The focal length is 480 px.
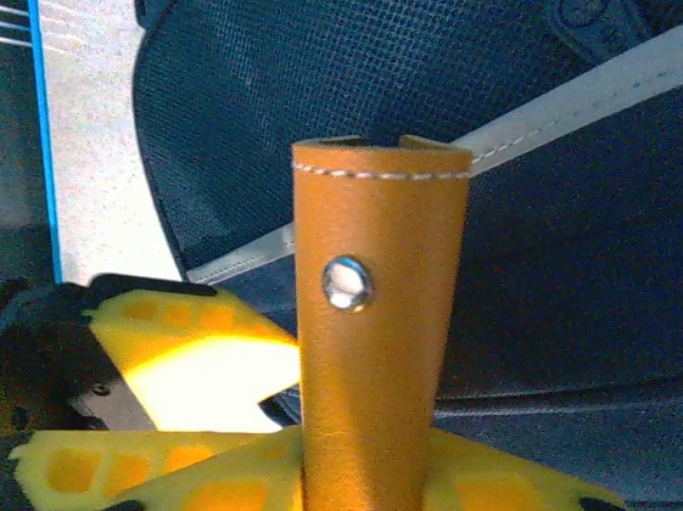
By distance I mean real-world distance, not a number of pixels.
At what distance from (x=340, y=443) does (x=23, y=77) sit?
2.464 ft

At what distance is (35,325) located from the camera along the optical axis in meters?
0.14

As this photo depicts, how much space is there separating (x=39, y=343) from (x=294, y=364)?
75 mm

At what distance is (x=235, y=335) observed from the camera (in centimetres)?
14.3

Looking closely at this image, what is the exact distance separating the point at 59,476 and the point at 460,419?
95 millimetres

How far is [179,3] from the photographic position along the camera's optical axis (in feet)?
0.58

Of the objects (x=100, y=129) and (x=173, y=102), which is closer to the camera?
(x=173, y=102)

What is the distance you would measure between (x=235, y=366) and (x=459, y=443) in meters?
0.09

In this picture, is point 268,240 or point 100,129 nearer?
point 268,240

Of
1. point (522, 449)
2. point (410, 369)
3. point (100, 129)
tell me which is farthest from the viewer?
point (100, 129)

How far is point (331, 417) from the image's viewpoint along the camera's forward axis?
0.207ft

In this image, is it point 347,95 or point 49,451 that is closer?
point 49,451

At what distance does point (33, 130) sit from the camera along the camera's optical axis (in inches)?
25.62

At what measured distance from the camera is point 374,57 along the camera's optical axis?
0.12m

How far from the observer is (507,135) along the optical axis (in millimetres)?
98

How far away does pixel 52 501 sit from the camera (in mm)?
95

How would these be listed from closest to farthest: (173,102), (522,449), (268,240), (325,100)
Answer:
1. (522,449)
2. (325,100)
3. (268,240)
4. (173,102)

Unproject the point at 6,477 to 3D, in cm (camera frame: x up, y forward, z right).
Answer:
(-4.6, 9.8, -7.0)

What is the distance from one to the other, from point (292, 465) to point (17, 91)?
736 millimetres

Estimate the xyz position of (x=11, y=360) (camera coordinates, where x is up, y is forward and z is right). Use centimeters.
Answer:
(-2.9, 13.0, -9.0)

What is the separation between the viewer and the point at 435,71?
110mm

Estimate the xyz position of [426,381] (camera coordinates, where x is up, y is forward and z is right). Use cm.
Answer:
(-1.7, 6.2, 1.1)

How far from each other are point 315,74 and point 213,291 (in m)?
0.07
